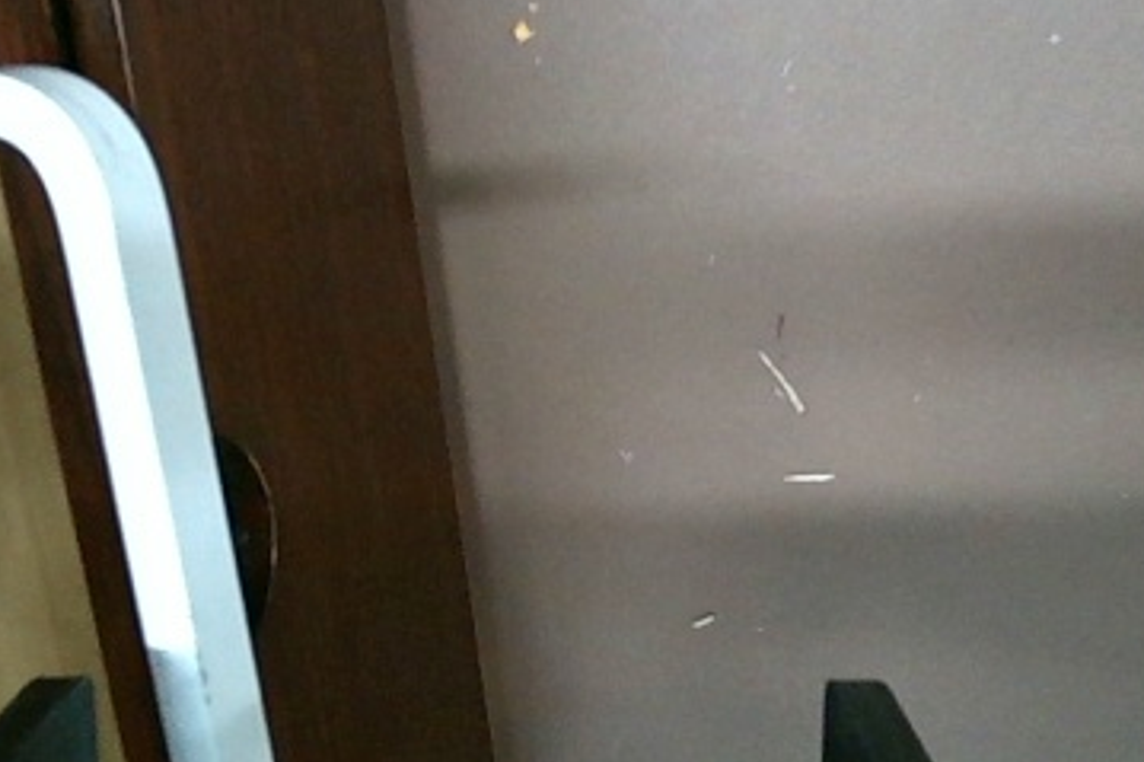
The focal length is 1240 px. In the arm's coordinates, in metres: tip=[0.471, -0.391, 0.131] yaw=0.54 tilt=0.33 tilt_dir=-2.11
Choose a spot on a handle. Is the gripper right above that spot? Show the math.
Handle: pixel (78, 141)
Going straight down, the gripper lands at: (665, 370)
Offset right in the image ~ -0.038 m
Offset up in the image ~ 0.078 m
Image right, in the arm's axes = (cos(yaw), sin(yaw)) = (cos(0.54), sin(0.54)) = (0.858, 0.514)
Image up, in the arm's axes = (-sin(yaw), cos(yaw)) = (-0.514, 0.858)
Move = offset right * image right + offset up * image up = -0.038 * (0.858, 0.514) + 0.078 * (-0.514, 0.858) = (-0.073, 0.047) m
Goal = tip + move = (0.471, -0.391) + (-0.073, 0.047) = (0.398, -0.344) m
Length of the move = sqrt((-0.073)**2 + 0.047**2) = 0.087 m
Lined up (within 0.02 m)? 0.087 >= 0.02, so no
